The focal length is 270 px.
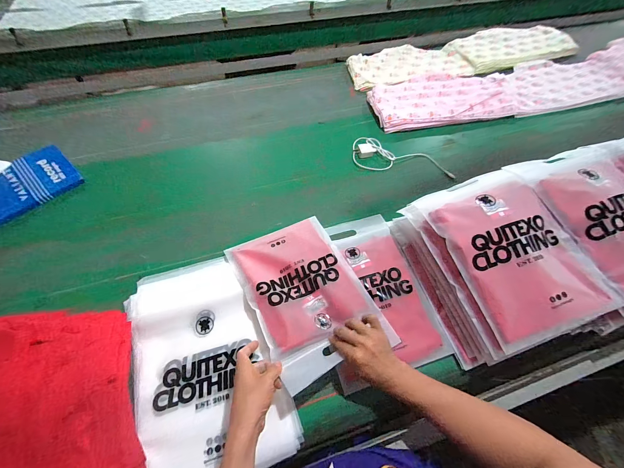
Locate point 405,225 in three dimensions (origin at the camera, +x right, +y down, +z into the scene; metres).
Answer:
(0.217, -0.019, 0.627)

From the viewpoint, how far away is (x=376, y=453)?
1.377 ft

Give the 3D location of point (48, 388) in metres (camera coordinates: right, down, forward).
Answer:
(-0.362, 0.213, 0.373)

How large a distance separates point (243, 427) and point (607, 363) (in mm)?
705

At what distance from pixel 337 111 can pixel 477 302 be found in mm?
840

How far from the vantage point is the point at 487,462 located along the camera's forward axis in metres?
0.364

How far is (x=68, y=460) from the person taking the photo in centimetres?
36.9

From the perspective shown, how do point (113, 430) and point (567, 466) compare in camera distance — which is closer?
point (567, 466)

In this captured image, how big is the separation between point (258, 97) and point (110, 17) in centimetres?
114.2

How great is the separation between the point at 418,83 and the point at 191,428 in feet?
4.034

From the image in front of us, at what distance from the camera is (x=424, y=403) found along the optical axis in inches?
16.94

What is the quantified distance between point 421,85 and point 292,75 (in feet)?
1.991

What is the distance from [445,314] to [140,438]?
60.8 centimetres

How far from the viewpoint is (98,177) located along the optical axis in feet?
2.747

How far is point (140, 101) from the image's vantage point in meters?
1.110

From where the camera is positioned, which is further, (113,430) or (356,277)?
(356,277)

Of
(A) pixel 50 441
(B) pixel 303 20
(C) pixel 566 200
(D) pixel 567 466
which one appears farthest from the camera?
(B) pixel 303 20

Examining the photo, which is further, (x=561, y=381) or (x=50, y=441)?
(x=561, y=381)

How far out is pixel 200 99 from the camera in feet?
3.774

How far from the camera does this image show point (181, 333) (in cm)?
55.4

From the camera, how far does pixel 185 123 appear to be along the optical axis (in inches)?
45.50

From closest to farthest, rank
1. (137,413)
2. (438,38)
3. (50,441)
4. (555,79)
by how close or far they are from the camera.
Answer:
1. (50,441)
2. (137,413)
3. (555,79)
4. (438,38)

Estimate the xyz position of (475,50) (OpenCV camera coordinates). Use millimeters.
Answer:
(684, -768, 1137)
